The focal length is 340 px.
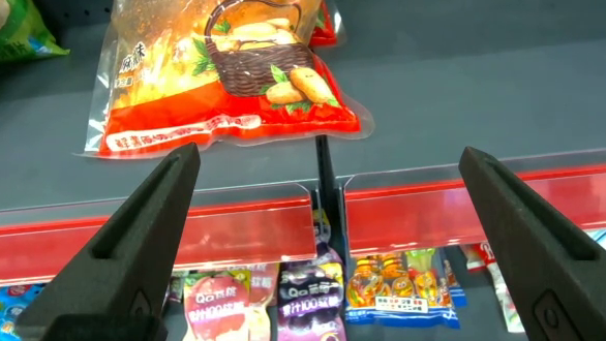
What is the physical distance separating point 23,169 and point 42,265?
0.224 feet

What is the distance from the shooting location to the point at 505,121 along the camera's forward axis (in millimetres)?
218

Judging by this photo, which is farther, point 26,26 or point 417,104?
point 26,26

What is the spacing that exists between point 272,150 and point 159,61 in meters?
0.124

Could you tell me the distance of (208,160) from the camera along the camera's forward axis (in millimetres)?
218

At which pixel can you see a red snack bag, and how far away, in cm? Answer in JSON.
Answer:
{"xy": [224, 72], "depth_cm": 24.8}

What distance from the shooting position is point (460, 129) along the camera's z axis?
21.7cm

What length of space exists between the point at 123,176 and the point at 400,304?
44.6 centimetres

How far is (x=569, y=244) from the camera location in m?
0.081

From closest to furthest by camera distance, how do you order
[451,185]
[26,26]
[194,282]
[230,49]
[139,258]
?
1. [139,258]
2. [451,185]
3. [230,49]
4. [26,26]
5. [194,282]

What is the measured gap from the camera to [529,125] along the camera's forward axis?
21.2 centimetres

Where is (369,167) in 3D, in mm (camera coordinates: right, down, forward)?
(40, -2, 201)

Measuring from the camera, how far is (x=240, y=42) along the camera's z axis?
252 millimetres

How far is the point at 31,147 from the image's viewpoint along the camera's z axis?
0.249m

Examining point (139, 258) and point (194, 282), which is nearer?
point (139, 258)

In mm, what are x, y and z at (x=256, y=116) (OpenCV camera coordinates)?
(-31, -37, 230)

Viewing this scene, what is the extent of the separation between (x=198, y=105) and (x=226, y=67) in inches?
1.43

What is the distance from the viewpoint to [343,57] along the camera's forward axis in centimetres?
29.1
